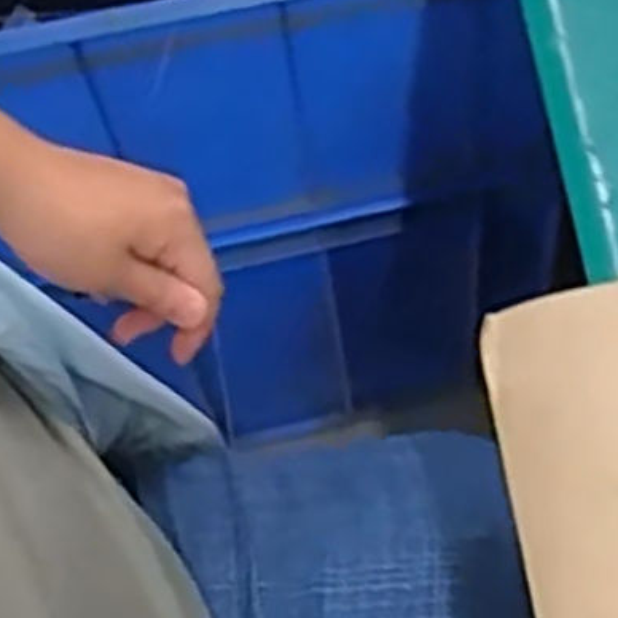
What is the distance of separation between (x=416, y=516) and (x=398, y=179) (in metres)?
0.408

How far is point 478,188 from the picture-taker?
32.94 inches

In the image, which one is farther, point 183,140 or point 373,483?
point 183,140

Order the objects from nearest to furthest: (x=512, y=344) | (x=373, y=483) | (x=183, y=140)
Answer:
(x=512, y=344) < (x=373, y=483) < (x=183, y=140)

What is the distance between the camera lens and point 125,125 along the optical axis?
2.420 ft

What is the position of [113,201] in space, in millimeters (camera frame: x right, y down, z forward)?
(-102, -58, 617)

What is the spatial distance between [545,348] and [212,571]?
18.5 centimetres

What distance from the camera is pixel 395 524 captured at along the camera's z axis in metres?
0.492

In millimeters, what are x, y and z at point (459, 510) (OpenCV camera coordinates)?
(65, 86, 495)

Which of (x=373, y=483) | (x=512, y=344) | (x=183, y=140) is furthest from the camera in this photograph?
(x=183, y=140)

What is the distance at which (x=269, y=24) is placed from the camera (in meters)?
0.695

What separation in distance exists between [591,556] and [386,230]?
568 mm

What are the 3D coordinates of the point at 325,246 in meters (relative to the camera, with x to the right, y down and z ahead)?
(0.014, -0.050, 0.898)

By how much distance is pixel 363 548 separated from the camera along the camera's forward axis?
0.484m

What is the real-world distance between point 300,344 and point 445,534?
48.3cm

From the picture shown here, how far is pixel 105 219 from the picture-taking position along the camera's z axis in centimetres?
61.7

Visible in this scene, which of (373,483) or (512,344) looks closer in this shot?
(512,344)

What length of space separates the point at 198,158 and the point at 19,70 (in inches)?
5.29

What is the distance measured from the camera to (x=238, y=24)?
68.0 cm

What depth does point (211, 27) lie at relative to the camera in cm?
67.6

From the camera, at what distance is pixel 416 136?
83.1 centimetres
